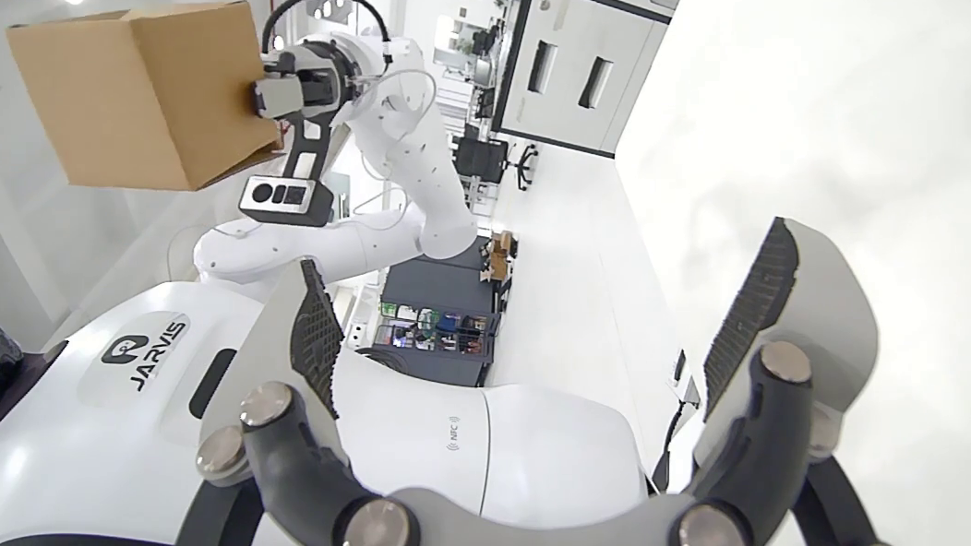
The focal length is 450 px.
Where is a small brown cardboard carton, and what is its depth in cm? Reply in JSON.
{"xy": [143, 99], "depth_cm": 19.7}
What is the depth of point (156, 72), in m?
0.20
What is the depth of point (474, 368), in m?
5.03
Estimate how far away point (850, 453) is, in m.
0.29
